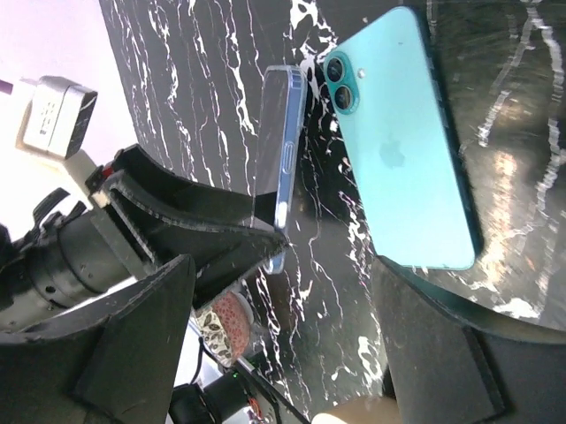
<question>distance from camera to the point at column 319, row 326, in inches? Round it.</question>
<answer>approximately 14 inches</answer>
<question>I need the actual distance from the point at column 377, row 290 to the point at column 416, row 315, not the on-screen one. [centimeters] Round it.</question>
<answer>approximately 4 centimeters</answer>
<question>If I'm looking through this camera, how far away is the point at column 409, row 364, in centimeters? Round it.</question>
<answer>approximately 10 centimeters</answer>
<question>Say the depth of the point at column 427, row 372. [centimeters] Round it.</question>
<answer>approximately 9 centimeters</answer>
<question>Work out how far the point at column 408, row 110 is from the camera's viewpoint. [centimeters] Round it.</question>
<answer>approximately 19 centimeters</answer>
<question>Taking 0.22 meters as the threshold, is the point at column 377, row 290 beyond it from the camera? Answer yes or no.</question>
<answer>no</answer>
